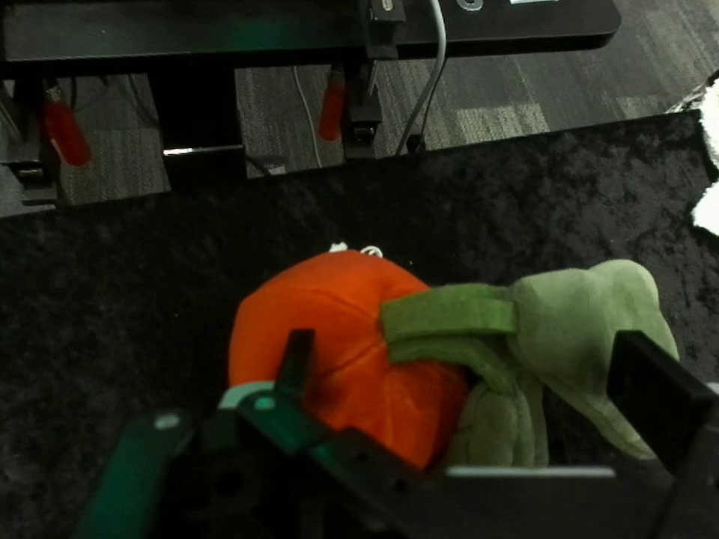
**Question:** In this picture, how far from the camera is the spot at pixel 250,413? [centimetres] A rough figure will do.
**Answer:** Close to 11 cm.

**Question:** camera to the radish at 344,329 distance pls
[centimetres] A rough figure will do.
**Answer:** The radish at 344,329 sits about 16 cm away.

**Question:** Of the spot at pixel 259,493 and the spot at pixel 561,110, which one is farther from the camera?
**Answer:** The spot at pixel 561,110 lies farther out.

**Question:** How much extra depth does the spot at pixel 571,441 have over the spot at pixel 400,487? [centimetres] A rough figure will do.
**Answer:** Just about 14 cm.

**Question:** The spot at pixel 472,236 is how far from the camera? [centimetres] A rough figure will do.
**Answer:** Maybe 26 cm.

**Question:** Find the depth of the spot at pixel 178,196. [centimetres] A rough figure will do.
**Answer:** That's 25 cm.

